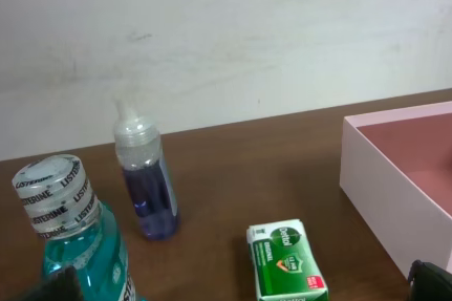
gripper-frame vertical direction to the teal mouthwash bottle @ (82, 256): down
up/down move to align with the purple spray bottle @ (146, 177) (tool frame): down 87 mm
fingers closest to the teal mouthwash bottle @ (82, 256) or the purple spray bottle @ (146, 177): the teal mouthwash bottle
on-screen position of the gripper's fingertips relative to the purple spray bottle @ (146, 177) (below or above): below
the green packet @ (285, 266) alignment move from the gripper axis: right 31 mm, down 132 mm
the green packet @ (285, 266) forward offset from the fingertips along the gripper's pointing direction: 147 mm
